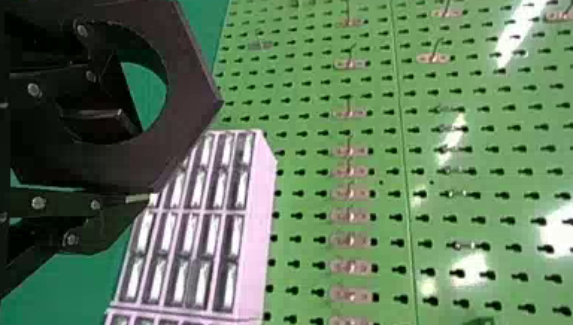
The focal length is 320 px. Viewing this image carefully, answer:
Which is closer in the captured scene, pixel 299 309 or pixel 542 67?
pixel 299 309

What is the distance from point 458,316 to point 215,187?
0.473 metres

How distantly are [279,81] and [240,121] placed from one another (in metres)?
0.149

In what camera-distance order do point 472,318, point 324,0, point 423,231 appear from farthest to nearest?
point 324,0 → point 423,231 → point 472,318

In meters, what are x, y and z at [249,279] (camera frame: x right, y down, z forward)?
(-0.062, 0.198, 0.545)

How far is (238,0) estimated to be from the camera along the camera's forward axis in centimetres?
102.2

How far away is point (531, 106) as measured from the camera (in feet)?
2.250

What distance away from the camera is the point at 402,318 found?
1.847 feet

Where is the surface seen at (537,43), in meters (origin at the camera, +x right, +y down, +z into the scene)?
(0.577, -0.273, 0.739)

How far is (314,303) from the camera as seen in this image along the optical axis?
1.970 feet

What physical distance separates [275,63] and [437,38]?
1.368 ft

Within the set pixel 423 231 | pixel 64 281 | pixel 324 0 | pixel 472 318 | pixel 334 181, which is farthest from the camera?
pixel 324 0

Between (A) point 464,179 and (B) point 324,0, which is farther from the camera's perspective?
(B) point 324,0

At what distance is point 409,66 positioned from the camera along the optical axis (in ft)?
2.566

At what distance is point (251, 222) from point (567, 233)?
55.4cm

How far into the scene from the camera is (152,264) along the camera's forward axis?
535 millimetres

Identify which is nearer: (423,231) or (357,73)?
(423,231)

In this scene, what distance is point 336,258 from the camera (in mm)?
627

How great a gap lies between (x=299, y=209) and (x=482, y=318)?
0.366 meters

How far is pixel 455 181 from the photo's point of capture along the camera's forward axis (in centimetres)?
64.5

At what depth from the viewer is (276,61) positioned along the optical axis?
2.870 ft

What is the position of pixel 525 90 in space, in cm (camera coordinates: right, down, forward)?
(52.6, -16.0, 70.9)

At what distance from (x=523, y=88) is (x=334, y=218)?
504mm
